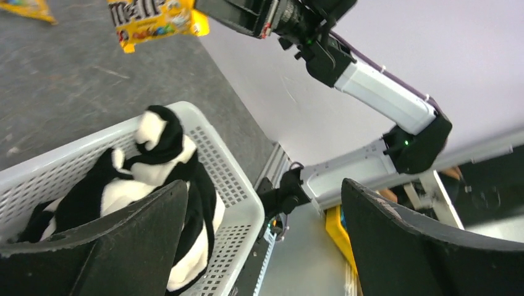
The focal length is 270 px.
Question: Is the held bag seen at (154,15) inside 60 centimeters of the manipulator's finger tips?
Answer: Yes

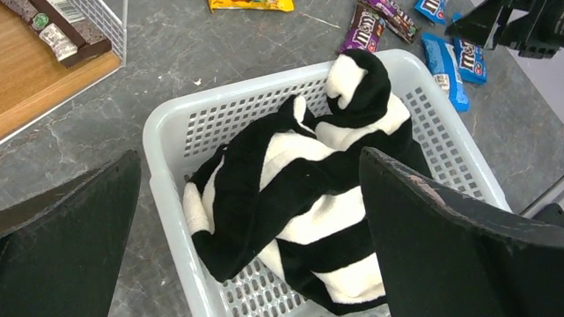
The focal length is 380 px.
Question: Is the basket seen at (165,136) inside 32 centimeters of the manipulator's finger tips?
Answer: Yes

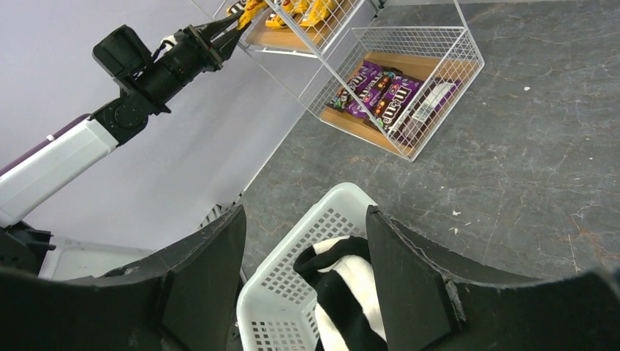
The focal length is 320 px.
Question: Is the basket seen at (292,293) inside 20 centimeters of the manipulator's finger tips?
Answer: No

